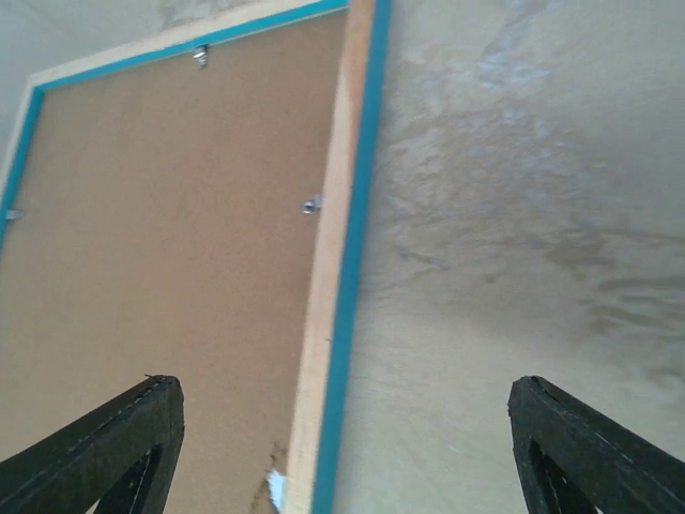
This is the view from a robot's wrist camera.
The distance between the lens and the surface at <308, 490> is 17 centimeters.
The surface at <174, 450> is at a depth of 10 centimeters.
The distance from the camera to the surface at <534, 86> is 18 centimeters.
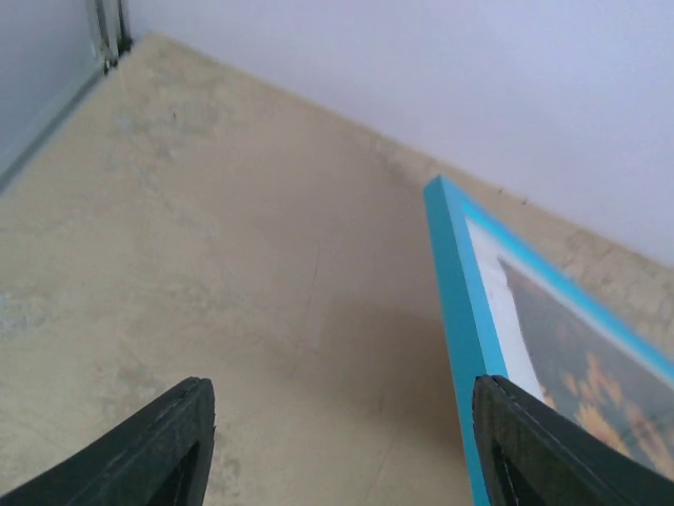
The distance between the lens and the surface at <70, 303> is 32 centimeters.
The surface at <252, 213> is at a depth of 41 centimeters.
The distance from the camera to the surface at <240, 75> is 49 centimeters.
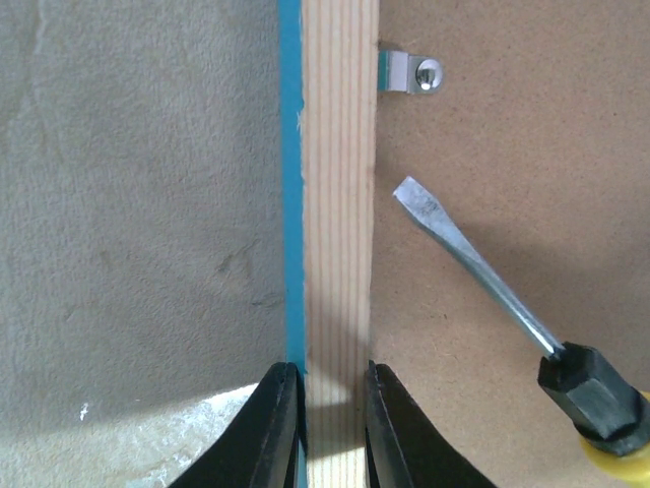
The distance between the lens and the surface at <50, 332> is 8 centimeters.
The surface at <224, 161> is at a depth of 9 centimeters.
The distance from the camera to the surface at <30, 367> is 9 centimeters.
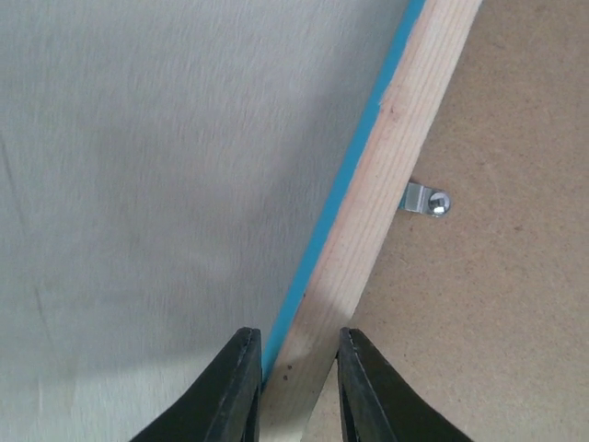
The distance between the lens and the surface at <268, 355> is 9 centimeters.
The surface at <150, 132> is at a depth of 10 centimeters.
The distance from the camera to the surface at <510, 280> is 11 centimeters.
